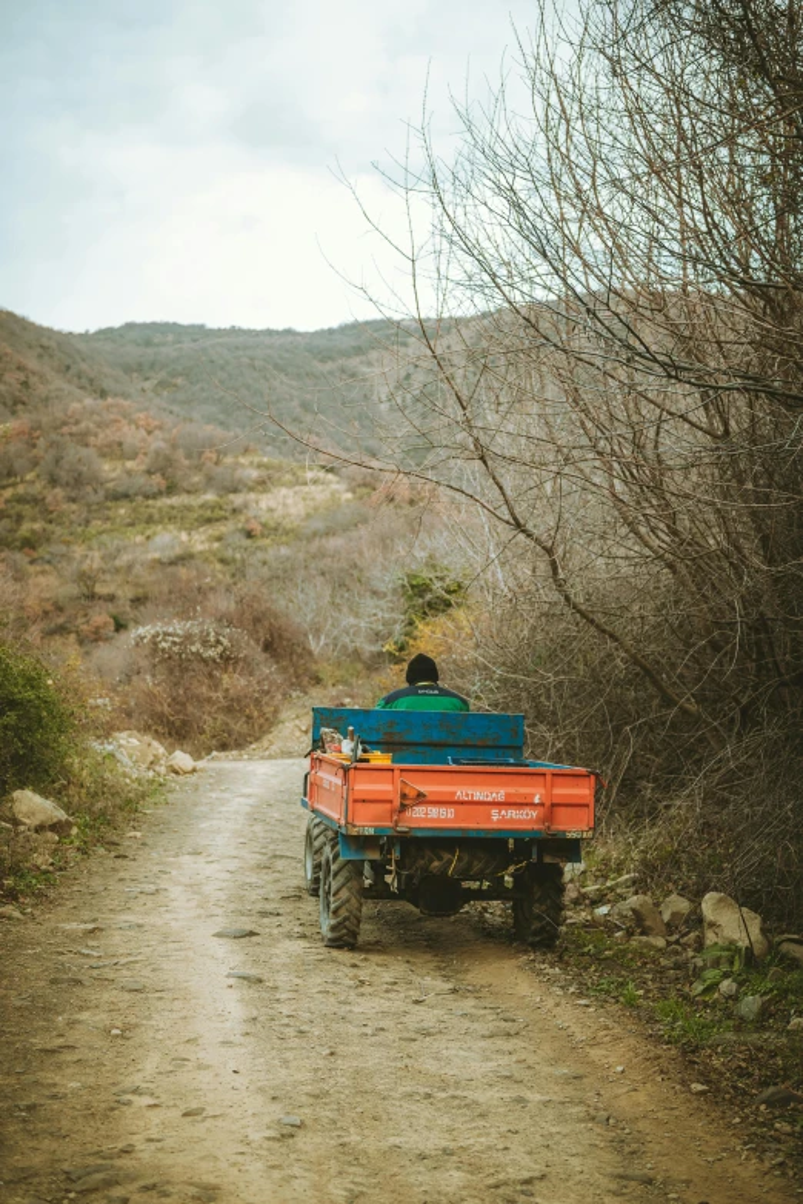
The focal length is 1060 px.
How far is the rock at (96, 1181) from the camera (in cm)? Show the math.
Endpoints: (73, 1186), (119, 1177)
Physical size: about 17.3 cm
Size in the image = sqrt((119 - 73)^2 + (1186 - 1177)^2) = 47 px
Distance from the camera = focal length * physical size / size in the image = 1060 * 17.3 / 47 = 390.2 cm
